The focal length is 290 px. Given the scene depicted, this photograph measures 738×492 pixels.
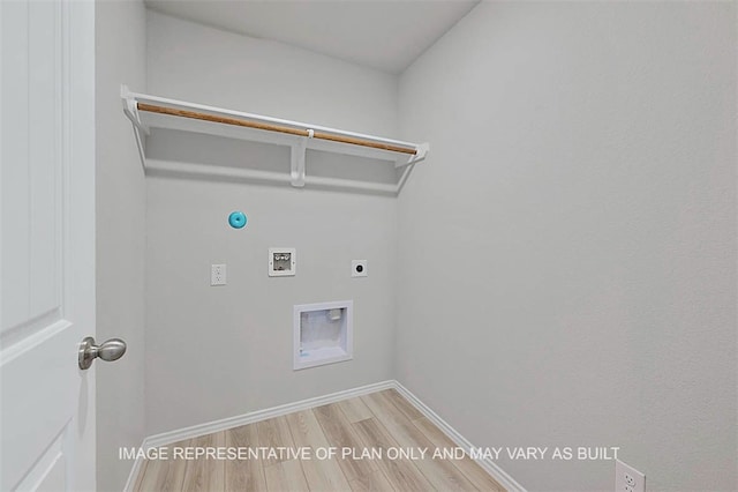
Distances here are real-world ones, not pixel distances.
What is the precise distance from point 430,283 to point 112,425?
1641mm

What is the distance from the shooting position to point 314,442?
5.40ft

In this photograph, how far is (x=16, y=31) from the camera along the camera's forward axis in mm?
398

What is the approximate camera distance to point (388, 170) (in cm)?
220

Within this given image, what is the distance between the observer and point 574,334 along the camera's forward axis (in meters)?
1.13

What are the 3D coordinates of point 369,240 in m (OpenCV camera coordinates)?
(0.00, -0.04, 2.16)

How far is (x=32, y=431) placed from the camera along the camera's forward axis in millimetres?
415

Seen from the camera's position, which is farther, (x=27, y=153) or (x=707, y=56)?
(x=707, y=56)

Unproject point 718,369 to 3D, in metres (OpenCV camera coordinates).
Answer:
(0.95, 0.33, 0.79)

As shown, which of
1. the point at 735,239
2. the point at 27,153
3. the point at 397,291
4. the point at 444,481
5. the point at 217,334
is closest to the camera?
the point at 27,153

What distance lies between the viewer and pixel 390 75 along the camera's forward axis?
7.30ft

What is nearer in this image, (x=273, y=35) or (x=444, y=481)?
(x=444, y=481)

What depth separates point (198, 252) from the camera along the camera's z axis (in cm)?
167

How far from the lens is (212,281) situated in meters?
1.71

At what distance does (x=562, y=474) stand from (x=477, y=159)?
143cm

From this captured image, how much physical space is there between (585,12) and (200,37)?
189cm

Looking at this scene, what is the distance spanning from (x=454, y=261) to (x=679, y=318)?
95 centimetres

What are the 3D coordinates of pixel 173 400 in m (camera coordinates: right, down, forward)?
(-1.10, 0.87, 1.65)

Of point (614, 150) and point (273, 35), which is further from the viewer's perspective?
point (273, 35)

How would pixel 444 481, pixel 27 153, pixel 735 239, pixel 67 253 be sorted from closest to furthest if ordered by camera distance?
pixel 27 153
pixel 67 253
pixel 735 239
pixel 444 481

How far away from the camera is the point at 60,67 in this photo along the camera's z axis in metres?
0.51

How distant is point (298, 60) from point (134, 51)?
90 cm

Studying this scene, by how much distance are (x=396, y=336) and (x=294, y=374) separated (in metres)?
0.79
